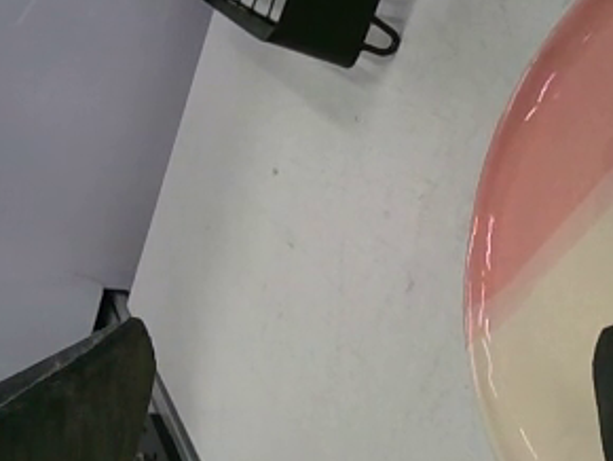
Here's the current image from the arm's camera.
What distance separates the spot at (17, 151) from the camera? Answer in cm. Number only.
81.1
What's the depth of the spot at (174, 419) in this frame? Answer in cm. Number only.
66.7
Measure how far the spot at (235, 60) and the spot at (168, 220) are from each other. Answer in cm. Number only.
17.1
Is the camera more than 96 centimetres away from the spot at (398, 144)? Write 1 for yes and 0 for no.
0
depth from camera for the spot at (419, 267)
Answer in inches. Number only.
15.6
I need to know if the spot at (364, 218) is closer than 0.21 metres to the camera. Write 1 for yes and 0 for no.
0
